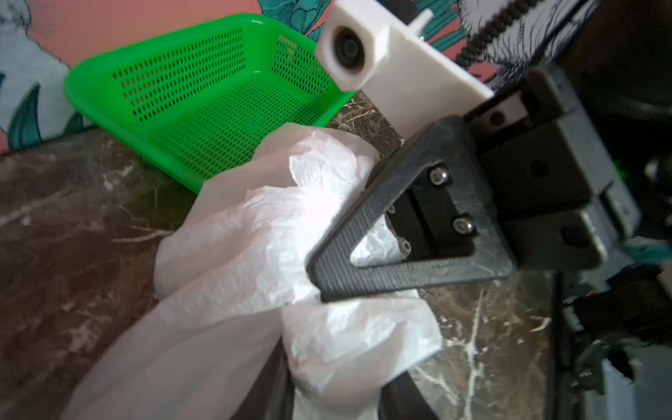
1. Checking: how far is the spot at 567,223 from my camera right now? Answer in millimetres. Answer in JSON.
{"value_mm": 79}
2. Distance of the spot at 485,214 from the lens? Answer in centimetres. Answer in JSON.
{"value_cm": 9.5}
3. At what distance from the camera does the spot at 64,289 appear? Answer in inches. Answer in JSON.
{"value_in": 9.4}
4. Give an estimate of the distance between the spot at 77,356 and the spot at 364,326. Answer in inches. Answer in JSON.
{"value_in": 11.7}
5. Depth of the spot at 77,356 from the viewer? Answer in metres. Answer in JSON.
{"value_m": 0.217}
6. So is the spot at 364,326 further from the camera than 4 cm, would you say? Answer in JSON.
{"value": true}
